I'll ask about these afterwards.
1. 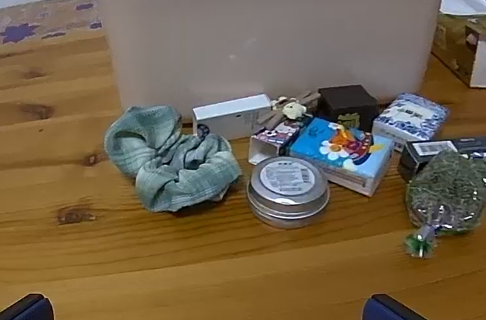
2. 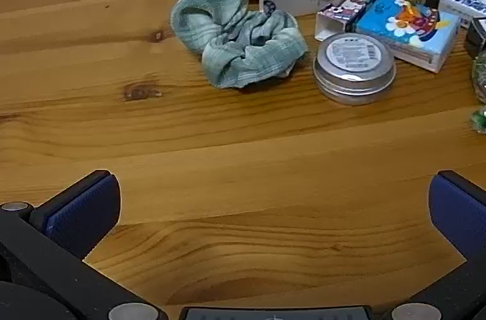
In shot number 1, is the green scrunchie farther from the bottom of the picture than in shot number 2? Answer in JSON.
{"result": "no"}

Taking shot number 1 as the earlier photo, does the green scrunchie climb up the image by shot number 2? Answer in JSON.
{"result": "yes"}

